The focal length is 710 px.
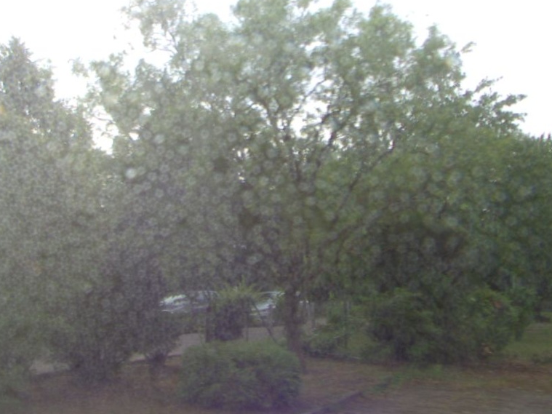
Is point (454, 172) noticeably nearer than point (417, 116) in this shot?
No

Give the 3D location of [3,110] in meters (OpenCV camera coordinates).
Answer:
(-1.62, -0.55, 4.14)

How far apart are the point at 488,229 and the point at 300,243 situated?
34.1 ft

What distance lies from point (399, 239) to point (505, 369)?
2.74 m

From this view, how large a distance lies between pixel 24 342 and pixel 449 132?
7.70 m

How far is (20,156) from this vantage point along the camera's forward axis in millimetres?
3981

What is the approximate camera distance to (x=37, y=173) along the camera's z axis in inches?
154

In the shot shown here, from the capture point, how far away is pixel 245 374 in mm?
8151

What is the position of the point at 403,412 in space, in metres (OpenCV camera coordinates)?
(1.56, 2.44, 8.88)

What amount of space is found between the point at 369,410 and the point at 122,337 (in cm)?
362

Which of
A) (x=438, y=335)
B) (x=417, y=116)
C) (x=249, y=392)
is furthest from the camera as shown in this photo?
(x=438, y=335)

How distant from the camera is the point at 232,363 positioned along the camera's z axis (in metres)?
8.18

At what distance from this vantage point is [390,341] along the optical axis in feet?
42.3

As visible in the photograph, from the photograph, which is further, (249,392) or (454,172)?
(454,172)

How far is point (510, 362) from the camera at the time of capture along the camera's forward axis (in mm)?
12856

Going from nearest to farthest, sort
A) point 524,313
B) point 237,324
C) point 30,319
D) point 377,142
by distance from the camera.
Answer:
point 30,319 → point 377,142 → point 237,324 → point 524,313

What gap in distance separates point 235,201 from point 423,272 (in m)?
4.53

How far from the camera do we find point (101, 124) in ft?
37.0

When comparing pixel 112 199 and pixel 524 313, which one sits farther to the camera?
pixel 524 313

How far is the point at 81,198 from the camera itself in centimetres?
437

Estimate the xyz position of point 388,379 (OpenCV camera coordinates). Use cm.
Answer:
(164, 247, 1073)

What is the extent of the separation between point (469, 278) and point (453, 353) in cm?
169

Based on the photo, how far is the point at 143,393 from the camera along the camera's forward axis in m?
9.41
